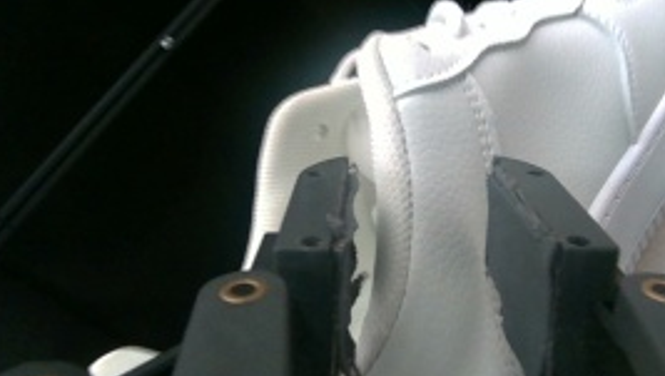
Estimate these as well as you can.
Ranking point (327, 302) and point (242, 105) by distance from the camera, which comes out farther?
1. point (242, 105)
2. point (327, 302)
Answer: 1
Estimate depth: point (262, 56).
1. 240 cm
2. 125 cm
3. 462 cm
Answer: 2
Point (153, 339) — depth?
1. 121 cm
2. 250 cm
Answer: 1
